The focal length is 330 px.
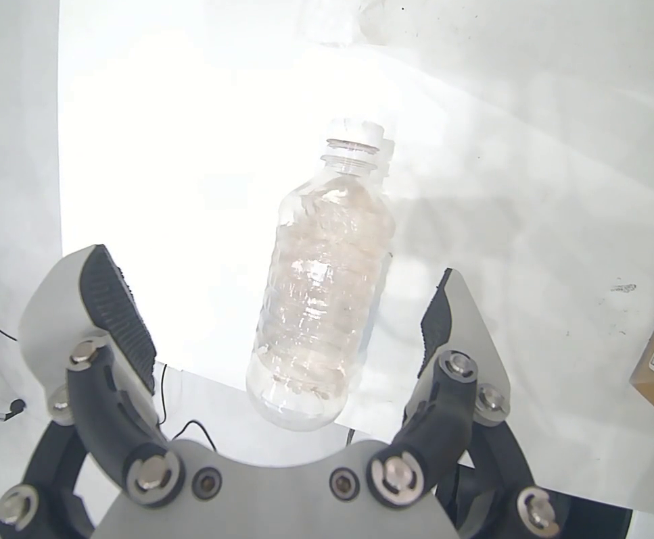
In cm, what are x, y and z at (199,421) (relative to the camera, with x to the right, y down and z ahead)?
(-42.6, 51.5, 104.8)

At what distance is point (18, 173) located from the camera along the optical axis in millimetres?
979

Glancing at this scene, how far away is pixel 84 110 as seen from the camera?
23.4 cm

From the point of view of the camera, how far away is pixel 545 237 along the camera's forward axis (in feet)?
0.660

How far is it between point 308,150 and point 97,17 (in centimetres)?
20.7

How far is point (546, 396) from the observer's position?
22.3 centimetres

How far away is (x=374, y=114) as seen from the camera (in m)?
0.203

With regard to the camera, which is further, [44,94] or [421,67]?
[44,94]

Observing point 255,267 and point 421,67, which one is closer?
point 421,67

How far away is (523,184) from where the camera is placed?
0.195m

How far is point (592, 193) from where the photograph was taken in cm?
19.2

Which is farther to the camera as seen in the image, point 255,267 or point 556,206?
point 255,267

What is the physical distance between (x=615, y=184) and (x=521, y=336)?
0.101m

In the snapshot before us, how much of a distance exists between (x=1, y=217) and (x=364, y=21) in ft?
5.011

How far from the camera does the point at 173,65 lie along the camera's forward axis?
211mm

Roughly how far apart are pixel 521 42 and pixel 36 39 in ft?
4.655

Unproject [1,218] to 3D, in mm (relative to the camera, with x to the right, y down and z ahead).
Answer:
(-1250, -193, 1034)

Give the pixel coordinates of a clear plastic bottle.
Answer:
[322, 294]
